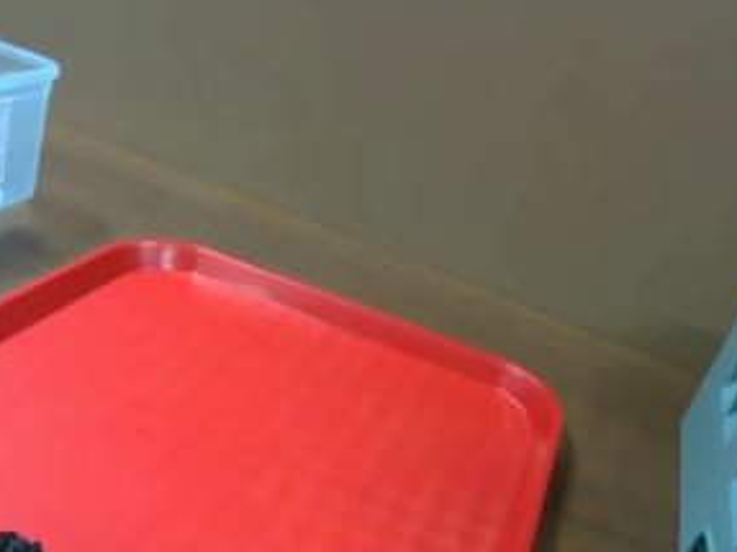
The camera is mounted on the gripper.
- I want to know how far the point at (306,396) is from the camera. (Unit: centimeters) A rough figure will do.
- 46 cm
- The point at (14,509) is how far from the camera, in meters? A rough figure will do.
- 0.35 m
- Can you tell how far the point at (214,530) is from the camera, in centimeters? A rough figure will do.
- 36 cm
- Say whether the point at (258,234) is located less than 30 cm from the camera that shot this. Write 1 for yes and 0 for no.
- 0
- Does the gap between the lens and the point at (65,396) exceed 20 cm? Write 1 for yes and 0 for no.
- 1
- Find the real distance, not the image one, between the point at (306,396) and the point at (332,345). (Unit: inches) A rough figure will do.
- 2 in
